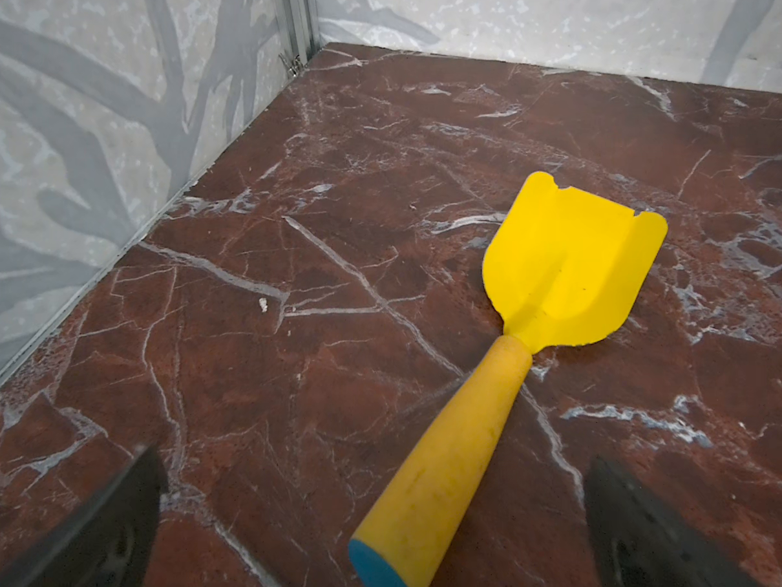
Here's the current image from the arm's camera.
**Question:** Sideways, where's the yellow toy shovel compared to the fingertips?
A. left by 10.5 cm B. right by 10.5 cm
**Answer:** B.

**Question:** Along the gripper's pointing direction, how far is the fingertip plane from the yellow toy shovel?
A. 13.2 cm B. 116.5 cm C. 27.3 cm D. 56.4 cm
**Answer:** A.

